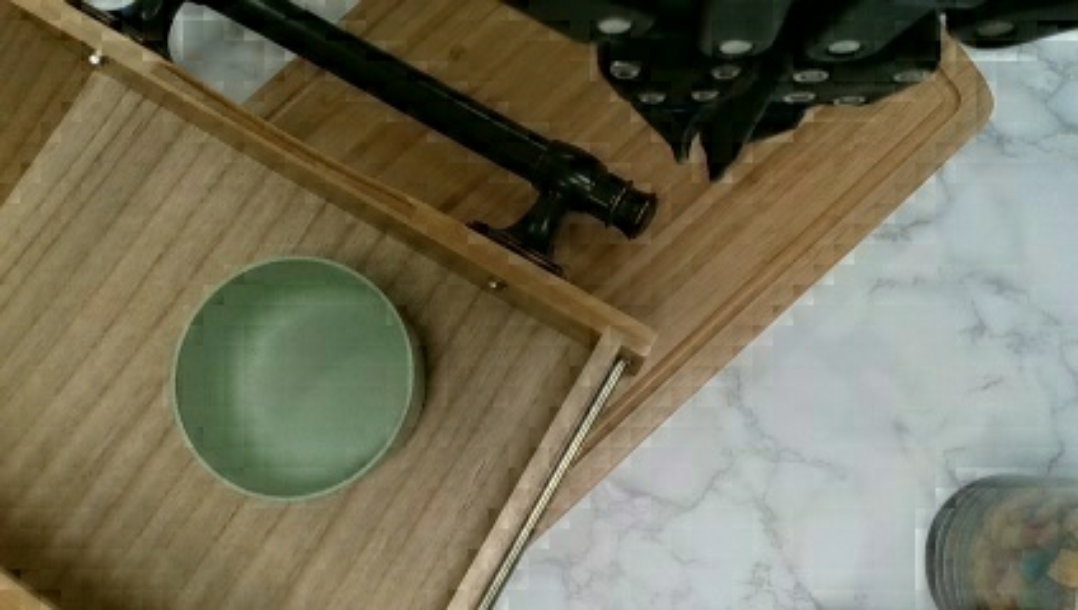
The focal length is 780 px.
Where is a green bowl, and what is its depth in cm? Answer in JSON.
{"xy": [296, 374], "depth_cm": 41.5}
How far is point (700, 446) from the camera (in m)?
0.430
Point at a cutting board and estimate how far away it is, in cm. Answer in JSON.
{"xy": [814, 204], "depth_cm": 43.0}
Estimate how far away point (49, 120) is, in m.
0.453
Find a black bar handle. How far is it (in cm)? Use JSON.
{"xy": [420, 95], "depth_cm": 37.0}
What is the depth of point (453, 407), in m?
0.411
